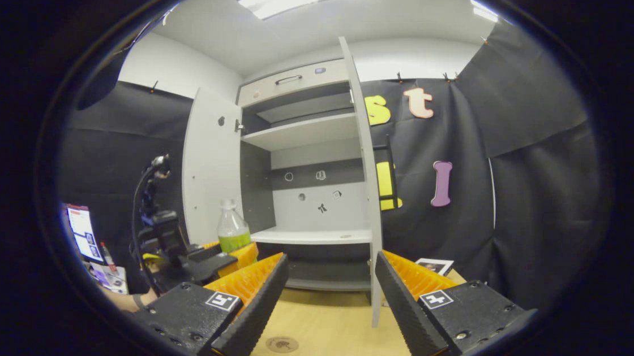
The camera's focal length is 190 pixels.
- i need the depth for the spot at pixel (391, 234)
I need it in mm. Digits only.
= 941
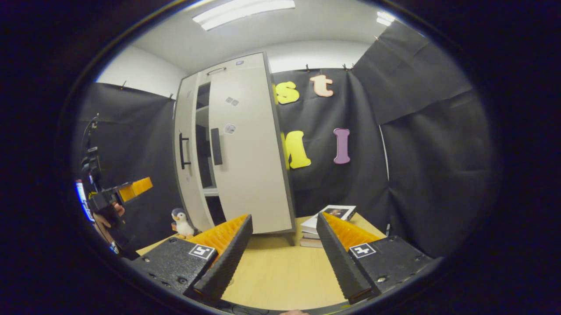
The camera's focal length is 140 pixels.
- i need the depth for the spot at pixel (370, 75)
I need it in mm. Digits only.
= 773
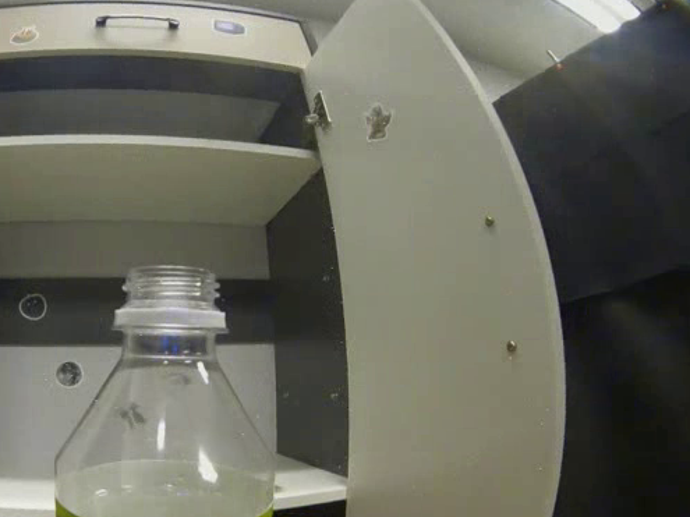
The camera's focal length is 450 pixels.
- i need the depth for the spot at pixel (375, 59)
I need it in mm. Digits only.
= 423
